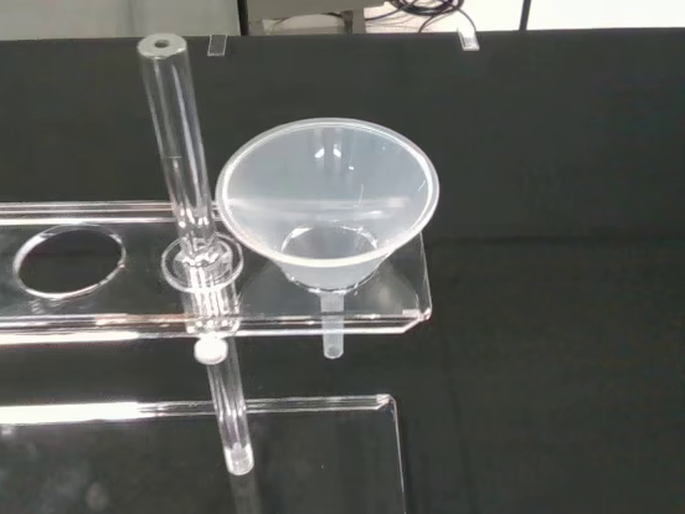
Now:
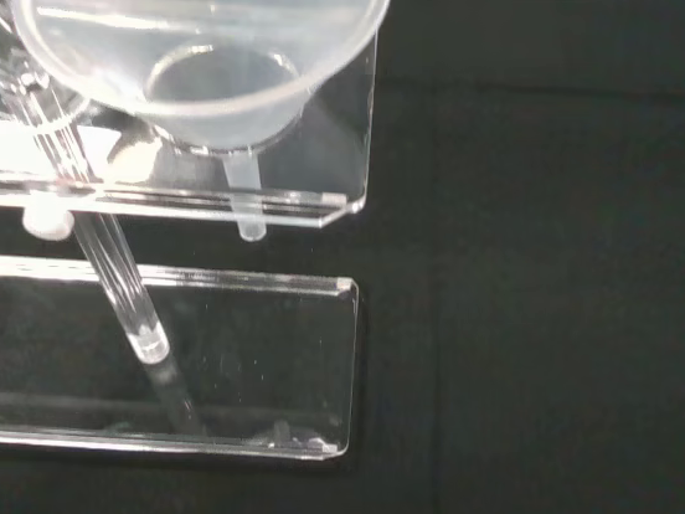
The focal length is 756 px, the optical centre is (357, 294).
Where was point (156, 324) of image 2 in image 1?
[246, 442]
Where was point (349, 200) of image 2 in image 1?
[421, 312]
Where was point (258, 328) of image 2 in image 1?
[320, 440]
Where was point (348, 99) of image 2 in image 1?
[404, 252]
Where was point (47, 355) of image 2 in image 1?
[155, 478]
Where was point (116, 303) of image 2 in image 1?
[221, 424]
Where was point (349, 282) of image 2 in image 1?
[387, 397]
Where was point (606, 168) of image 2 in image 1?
[572, 293]
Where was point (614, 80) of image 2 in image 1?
[568, 227]
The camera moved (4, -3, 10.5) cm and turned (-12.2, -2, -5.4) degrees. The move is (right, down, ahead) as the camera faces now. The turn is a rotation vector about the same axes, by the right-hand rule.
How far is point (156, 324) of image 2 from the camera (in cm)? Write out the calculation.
Same point in image 1: (246, 442)
Lens distortion: small
Without the rotation = (246, 442) rotated by (12.2, 2, 5.4) degrees = (269, 270)
Shift in x = 269 − 156 = 113 px
Pixels from centre = 269 − 357 = -88 px
Depth = (focal length × move right − pixels from centre × move ahead) / shift = (756 × 4 − (-88) × 10.5) / 113 = (3024 − (-924)) / 113 = 3948 / 113 = 34.9 cm
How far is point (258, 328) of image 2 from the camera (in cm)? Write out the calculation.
Same point in image 1: (320, 440)
Lens distortion: small
Without the rotation = (320, 440) rotated by (12.2, 2, 5.4) degrees = (341, 275)
Shift in x = 341 − 258 = 83 px
Pixels from centre = 341 − 357 = -16 px
Depth = (focal length × move right − pixels from centre × move ahead) / shift = (756 × 4 − (-16) × 10.5) / 83 = (3024 − (-168)) / 83 = 3192 / 83 = 38.5 cm
